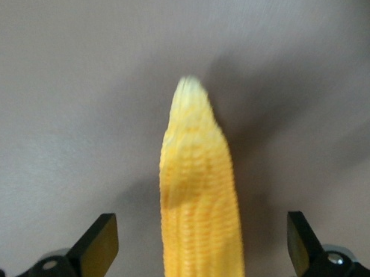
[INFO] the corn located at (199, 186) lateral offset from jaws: 0.2 cm to the left.
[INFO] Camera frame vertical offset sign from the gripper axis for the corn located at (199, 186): Up.
